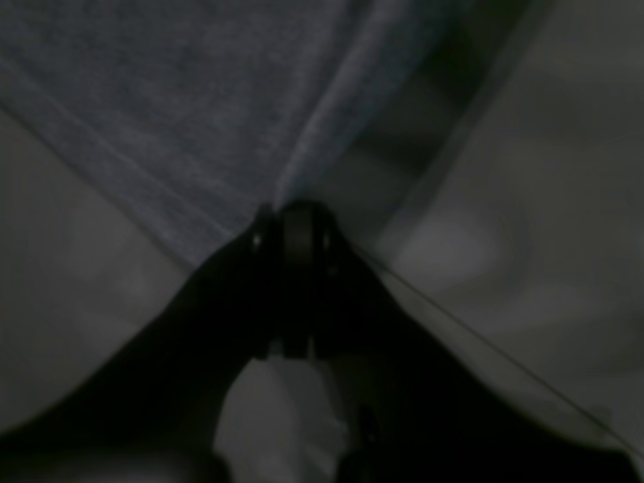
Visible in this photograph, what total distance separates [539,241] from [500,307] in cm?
1.7

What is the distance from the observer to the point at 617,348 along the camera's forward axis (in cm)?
8.3

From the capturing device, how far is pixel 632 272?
0.258ft

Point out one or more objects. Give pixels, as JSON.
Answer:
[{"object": "T-shirt", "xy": [158, 115]}]

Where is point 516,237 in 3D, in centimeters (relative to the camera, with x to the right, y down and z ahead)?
(4.3, -0.1, 8.5)

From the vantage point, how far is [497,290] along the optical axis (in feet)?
0.290

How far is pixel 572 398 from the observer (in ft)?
0.292

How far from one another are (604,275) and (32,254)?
0.213 meters

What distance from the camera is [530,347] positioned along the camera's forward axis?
0.089 metres

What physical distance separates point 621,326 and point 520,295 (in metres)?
0.020

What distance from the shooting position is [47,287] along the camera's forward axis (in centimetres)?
16.3

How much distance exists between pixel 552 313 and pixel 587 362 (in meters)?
0.014

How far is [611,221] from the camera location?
78 mm

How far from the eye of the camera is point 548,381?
0.294 feet

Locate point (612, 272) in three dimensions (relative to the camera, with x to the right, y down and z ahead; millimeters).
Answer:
(60, 6, 80)
